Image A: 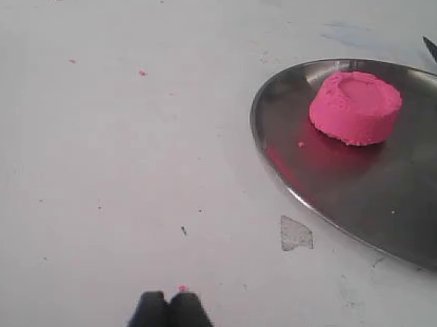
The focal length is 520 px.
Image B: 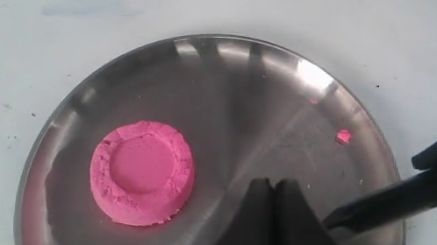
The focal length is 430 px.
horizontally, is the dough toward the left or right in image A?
Right.
